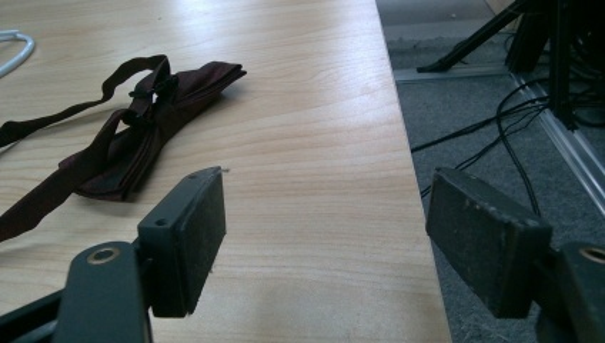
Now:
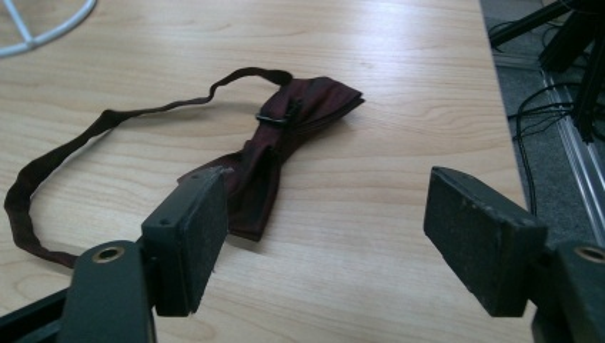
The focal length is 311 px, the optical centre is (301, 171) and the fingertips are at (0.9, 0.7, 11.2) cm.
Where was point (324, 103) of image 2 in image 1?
[208, 81]
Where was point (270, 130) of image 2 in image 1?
[141, 103]
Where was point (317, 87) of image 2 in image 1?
[202, 70]
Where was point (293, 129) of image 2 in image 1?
[172, 104]
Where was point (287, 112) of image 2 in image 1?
[156, 84]
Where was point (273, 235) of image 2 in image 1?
[146, 199]
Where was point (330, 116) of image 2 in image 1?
[209, 88]
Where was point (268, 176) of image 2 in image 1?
[140, 142]
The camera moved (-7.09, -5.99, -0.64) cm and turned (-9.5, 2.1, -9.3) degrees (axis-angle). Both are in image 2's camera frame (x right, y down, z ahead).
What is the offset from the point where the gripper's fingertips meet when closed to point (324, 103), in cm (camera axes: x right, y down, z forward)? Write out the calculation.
In image 1: (208, 81)
Lens distortion: small
Without the rotation = (208, 81) rotated by (9.5, -2.1, 9.3) degrees = (210, 4)
Parallax in x = 210 - 324 = -114 px
Pixels from centre = 210 - 301 = -91 px
Depth = (focal length * move right - pixels from centre * move ahead) / parallax = (311 * (-7.09) - (-91) * (-0.64)) / (-114) = (-2204.99 - 58.24) / (-114) = -2263.23 / (-114) = 19.9 cm
Right of the camera = (x - centre x) * depth / focal length = (324 - 301) * 19.9 / 311 = 1.5 cm
Down from the camera = (y - centre y) * depth / focal length = (103 - 171) * 19.9 / 311 = -4.4 cm
From the fingertips = (right, down, depth) - fingertips = (1.5, -4.4, 19.9) - (0.9, 0.7, 11.2) = (0.6, -5.1, 8.7) cm
Between the fingers? no
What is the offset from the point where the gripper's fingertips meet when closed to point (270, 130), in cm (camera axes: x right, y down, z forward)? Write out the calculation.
In image 1: (141, 103)
Lens distortion: small
Without the rotation = (141, 103) rotated by (9.5, -2.1, 9.3) degrees = (135, 16)
Parallax in x = 135 - 270 = -135 px
Pixels from centre = 135 - 301 = -166 px
Depth = (focal length * move right - pixels from centre * move ahead) / parallax = (311 * (-7.09) - (-166) * (-0.64)) / (-135) = (-2204.99 - 106.24) / (-135) = -2311.23 / (-135) = 17.1 cm
Right of the camera = (x - centre x) * depth / focal length = (270 - 301) * 17.1 / 311 = -1.7 cm
Down from the camera = (y - centre y) * depth / focal length = (130 - 171) * 17.1 / 311 = -2.3 cm
From the fingertips = (right, down, depth) - fingertips = (-1.7, -2.3, 17.1) - (0.9, 0.7, 11.2) = (-2.6, -3.0, 5.9) cm
Between the fingers? no
